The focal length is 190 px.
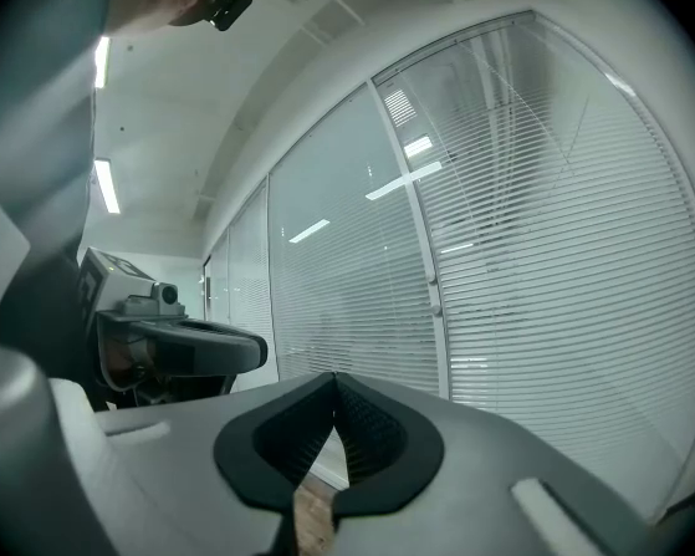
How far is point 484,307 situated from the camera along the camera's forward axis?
0.435m

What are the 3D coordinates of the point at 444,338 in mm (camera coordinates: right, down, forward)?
(282, 174, 495)

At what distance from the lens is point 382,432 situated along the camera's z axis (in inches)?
2.39

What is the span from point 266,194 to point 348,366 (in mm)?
1320

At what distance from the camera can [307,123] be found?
3.440 ft

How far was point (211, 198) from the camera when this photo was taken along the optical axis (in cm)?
261.2

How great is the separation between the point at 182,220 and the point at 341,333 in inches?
155.36

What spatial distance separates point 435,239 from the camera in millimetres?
539

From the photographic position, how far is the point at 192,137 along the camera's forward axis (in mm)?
1592

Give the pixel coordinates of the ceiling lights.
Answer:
[106,184]

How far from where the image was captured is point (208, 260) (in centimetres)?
262.5

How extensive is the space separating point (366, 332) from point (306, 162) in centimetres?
100.9

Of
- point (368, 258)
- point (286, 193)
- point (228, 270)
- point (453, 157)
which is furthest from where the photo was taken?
point (228, 270)

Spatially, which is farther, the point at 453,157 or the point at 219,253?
the point at 219,253

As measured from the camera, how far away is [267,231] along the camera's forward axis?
1241mm

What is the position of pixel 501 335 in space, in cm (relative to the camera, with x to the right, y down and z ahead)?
(39.8, 14.3, 39.5)

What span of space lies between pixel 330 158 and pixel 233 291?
1484 mm

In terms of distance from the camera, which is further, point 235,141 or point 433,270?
point 235,141
